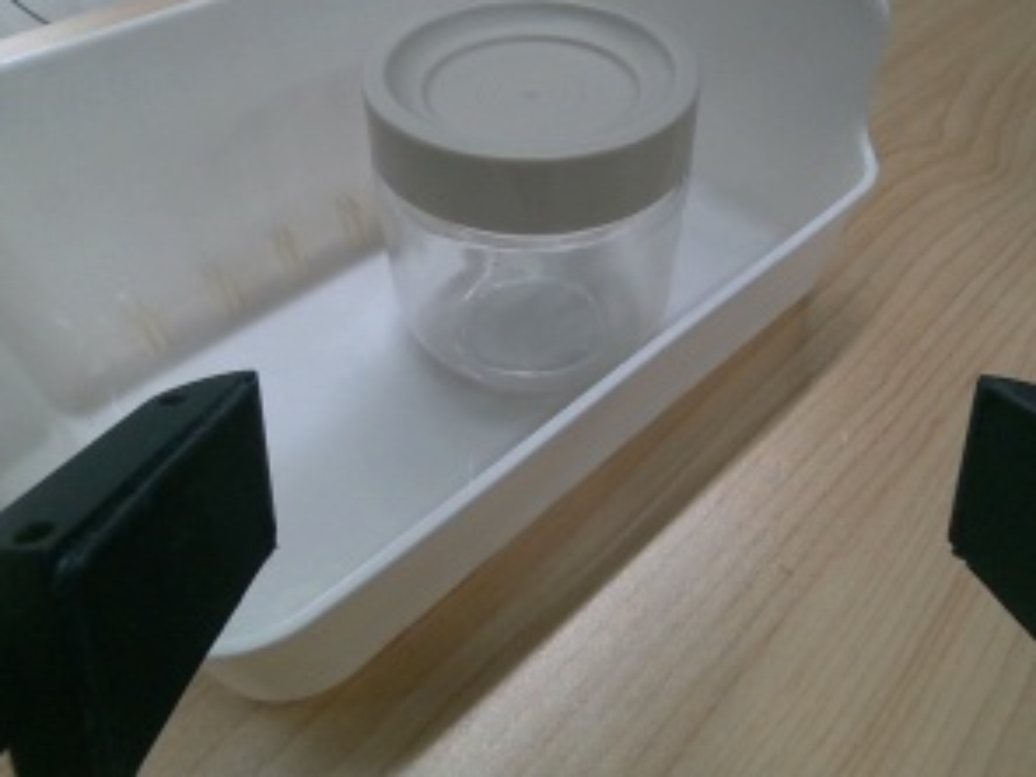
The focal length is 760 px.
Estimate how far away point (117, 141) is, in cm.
19.8
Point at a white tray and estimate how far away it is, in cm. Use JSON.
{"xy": [89, 208], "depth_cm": 20.1}
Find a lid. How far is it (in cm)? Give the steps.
Location: (526, 92)
Opposite edges: (369, 117), (691, 117)
Apparent size = 691 − 369 = 322 px
Actual size ≈ 6.9 cm
Distance = focal length × actual size ÷ apparent size = 760 × 6.9 ÷ 322 = 16.3 cm
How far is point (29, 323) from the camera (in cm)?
20.0
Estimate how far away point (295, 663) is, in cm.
14.3
